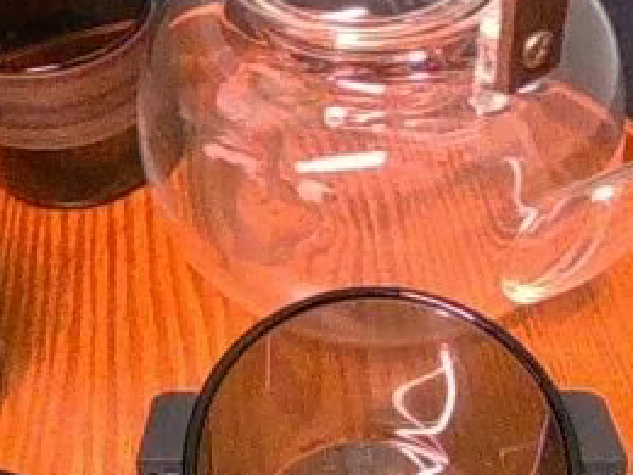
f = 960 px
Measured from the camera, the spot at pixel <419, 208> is 0.236 meters away.
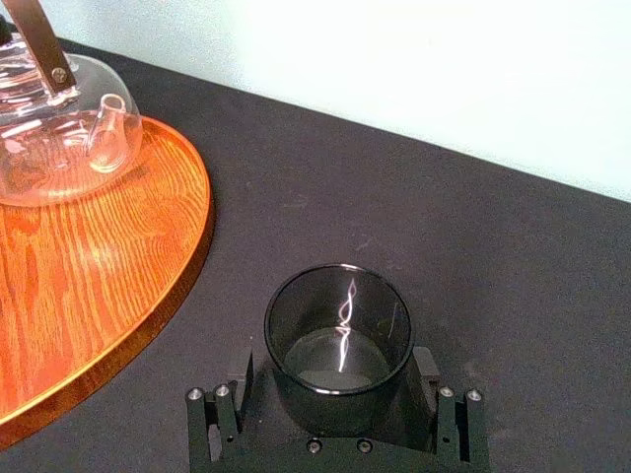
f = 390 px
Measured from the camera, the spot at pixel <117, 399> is 0.204 meters away.
